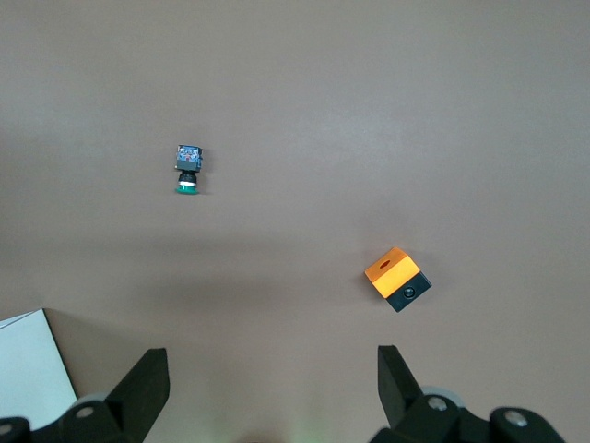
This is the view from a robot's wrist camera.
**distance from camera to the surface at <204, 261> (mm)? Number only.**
633

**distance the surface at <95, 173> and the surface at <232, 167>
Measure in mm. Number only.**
240

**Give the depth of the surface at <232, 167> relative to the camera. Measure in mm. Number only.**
612

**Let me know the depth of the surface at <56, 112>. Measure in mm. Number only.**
603

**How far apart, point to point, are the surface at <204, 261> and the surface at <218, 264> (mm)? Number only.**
25

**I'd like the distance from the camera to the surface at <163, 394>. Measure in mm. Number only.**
147

